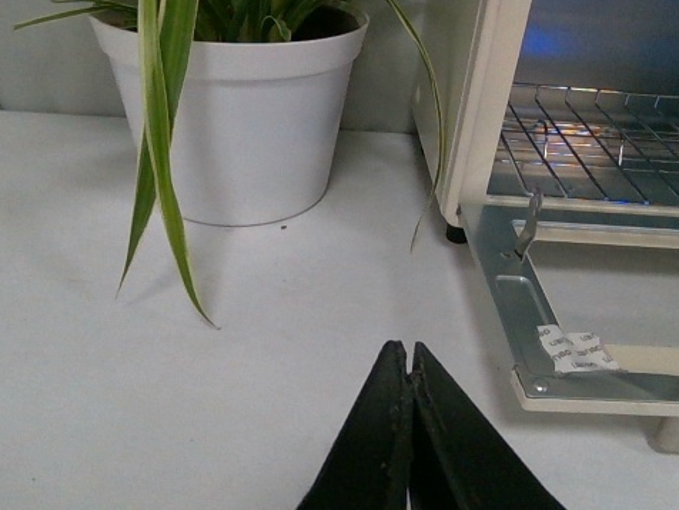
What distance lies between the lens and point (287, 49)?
12.73 inches

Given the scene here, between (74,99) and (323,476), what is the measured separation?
0.569 meters

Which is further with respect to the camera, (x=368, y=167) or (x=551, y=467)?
(x=368, y=167)

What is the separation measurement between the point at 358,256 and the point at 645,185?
0.215 metres

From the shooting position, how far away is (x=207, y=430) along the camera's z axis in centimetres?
25.9

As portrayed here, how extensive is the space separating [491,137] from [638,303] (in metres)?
0.141

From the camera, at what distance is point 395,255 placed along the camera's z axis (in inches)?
15.37

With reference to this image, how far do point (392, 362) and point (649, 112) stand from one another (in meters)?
0.520

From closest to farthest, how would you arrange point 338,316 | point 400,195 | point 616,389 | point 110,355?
point 616,389, point 110,355, point 338,316, point 400,195

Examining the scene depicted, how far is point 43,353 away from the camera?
294 millimetres

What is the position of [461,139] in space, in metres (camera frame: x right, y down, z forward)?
(0.072, -0.068, 0.337)

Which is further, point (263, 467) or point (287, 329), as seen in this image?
point (287, 329)

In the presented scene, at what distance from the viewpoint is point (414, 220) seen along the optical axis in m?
0.430

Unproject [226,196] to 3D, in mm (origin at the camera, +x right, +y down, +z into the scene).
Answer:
(-76, -39, 385)

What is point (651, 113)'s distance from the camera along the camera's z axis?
20.06 inches

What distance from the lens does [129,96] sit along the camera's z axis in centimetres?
36.2

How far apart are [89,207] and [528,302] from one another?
31.6cm

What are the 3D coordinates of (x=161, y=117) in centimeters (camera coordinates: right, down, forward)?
(-8.3, -6.4, 26.6)

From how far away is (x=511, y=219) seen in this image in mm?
352

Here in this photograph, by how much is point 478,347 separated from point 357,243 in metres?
0.122

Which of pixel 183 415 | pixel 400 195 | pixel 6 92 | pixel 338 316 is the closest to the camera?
pixel 183 415

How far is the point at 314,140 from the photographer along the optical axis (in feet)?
1.285

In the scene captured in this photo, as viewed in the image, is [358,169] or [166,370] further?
[358,169]
